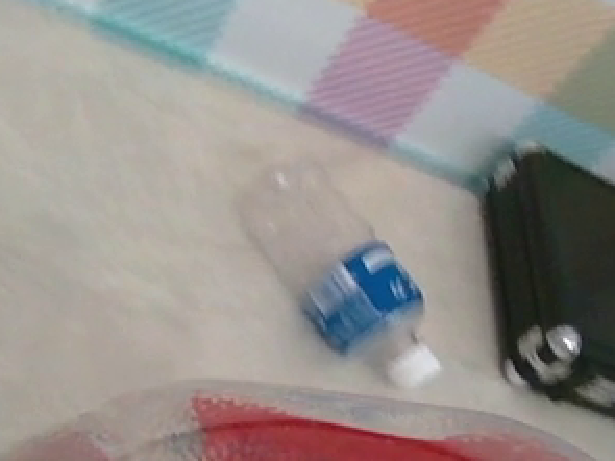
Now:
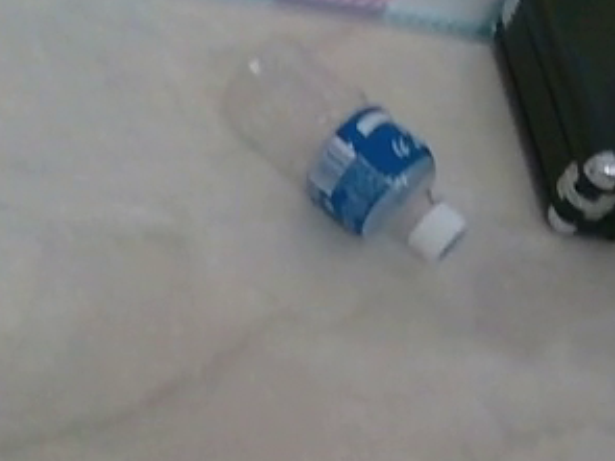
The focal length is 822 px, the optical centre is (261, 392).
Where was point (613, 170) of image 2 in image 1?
[572, 344]
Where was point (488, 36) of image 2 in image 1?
[479, 189]
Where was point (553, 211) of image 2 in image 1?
[510, 364]
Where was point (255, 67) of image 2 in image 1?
[281, 181]
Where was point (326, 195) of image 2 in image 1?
[322, 314]
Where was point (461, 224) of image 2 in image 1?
[437, 367]
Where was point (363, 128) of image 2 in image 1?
[369, 264]
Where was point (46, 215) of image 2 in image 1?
[63, 274]
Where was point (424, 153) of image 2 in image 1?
[417, 297]
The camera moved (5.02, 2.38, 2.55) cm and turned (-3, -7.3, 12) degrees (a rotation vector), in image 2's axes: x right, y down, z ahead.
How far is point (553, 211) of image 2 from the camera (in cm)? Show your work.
Same point in image 1: (510, 364)
Lens distortion: small
Without the rotation = (510, 364) rotated by (3, 7.3, -12) degrees = (614, 253)
Disparity in x = 614 - 553 = 61 px
Pixels from centre = 614 - 261 = 353 px
Depth = (focal length * move right - pixels from centre * move ahead) / disparity = (822 * 5.02 - 353 * 2.55) / 61 = (4126.44 - 900.15) / 61 = 3226.29 / 61 = 52.9 cm
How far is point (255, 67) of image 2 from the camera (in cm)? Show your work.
Same point in image 1: (281, 181)
Lens distortion: small
Without the rotation = (281, 181) rotated by (3, 7.3, -12) degrees = (337, 122)
Disparity in x = 337 - 255 = 82 px
Pixels from centre = 337 - 261 = 76 px
Depth = (focal length * move right - pixels from centre * move ahead) / disparity = (822 * 5.02 - 76 * 2.55) / 82 = (4126.44 - 193.8) / 82 = 3932.64 / 82 = 48.0 cm
